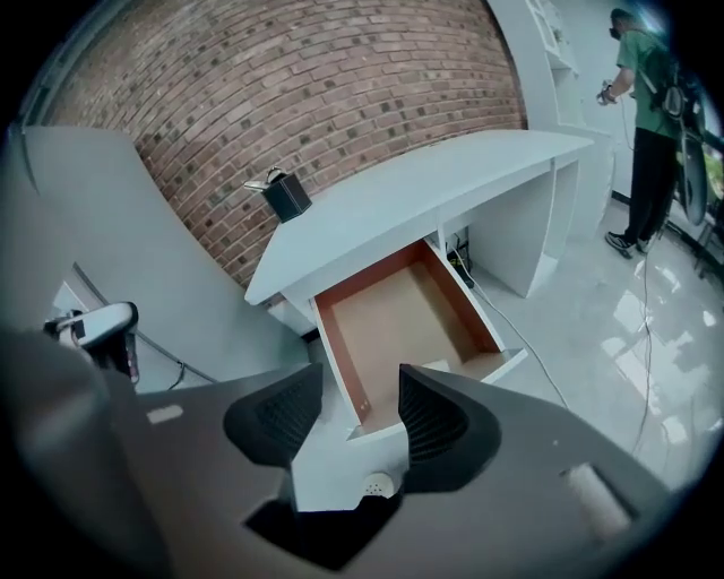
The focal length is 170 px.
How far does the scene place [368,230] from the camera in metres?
0.240

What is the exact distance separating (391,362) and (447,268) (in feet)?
0.803

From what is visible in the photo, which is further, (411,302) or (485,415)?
(411,302)

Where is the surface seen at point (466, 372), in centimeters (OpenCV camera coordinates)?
(19.2, 16.8, 26.7)

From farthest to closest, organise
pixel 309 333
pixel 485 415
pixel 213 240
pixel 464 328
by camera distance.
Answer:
pixel 309 333 > pixel 213 240 > pixel 464 328 > pixel 485 415

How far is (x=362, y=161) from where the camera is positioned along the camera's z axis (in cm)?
66.2

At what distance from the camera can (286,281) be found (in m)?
0.224

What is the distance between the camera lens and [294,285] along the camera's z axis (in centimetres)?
27.6

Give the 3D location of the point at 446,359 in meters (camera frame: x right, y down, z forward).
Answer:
(0.187, 0.173, 0.343)

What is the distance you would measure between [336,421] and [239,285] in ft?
2.578

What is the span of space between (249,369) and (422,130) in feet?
4.092

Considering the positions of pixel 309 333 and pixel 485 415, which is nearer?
pixel 485 415

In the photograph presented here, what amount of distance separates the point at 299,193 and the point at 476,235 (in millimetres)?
949

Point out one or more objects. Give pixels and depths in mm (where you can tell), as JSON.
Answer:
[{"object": "drawer", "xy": [396, 317], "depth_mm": 419}, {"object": "black box", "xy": [286, 193], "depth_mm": 430}, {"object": "brick wall", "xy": [282, 92]}]

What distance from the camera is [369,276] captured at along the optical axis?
1.451 ft

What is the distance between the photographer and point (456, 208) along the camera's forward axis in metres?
0.273

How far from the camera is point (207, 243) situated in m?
0.621

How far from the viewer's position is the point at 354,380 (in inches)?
13.27
